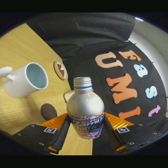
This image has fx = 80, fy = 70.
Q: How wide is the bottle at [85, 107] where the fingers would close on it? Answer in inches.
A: About 2.3 inches across.
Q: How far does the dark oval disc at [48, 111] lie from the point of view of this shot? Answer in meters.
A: Around 0.252 meters.
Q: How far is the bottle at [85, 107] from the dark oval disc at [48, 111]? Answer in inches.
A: Roughly 8.6 inches.
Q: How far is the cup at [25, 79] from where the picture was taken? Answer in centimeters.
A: Somewhere near 9.2 centimeters.
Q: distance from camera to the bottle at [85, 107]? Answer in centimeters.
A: 10.2 centimeters from the camera.
